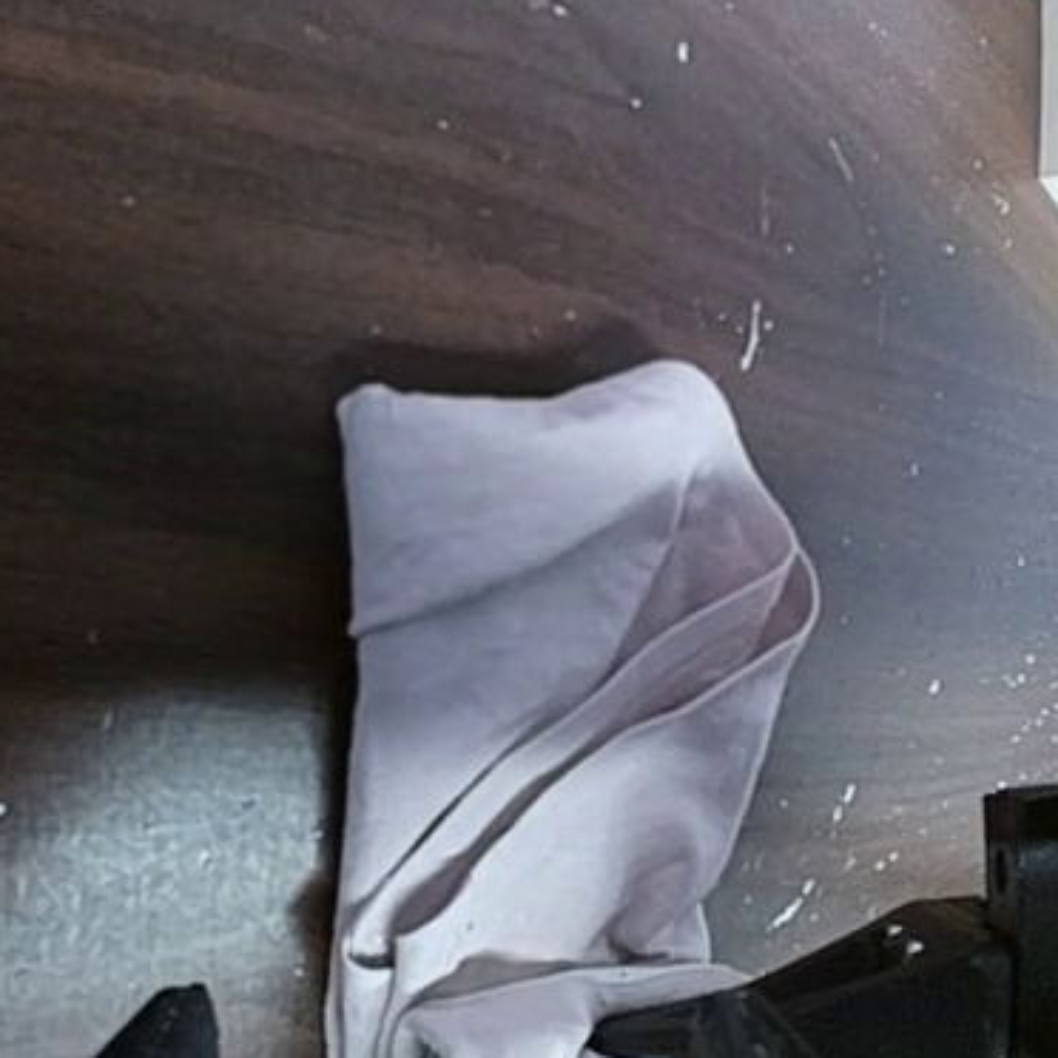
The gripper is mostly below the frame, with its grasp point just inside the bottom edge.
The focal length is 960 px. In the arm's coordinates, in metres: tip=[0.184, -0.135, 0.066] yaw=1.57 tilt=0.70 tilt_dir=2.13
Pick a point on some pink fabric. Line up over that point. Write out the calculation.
Pink fabric: at (584, 584)
Where the gripper would land: (240, 854)
Offset right in the image ≈ 0.065 m
Offset up in the image ≈ 0.039 m
Image right, in the arm's axes = (cos(yaw), sin(yaw)) = (cos(1.57), sin(1.57)) = (0.001, 1.000)
Image up, in the arm's axes = (-sin(yaw), cos(yaw)) = (-1.000, 0.001)
Move = offset right × image right + offset up × image up = 0.065 × (0.001, 1.000) + 0.039 × (-1.000, 0.001) = (-0.039, 0.065) m
New position = tip + move = (0.184, -0.135) + (-0.039, 0.065) = (0.145, -0.070) m
Distance to move = √((-0.039)² + 0.065²) = 0.076 m
Lined up before moving (within 0.02 m)? 0.076 ≥ 0.02, so no
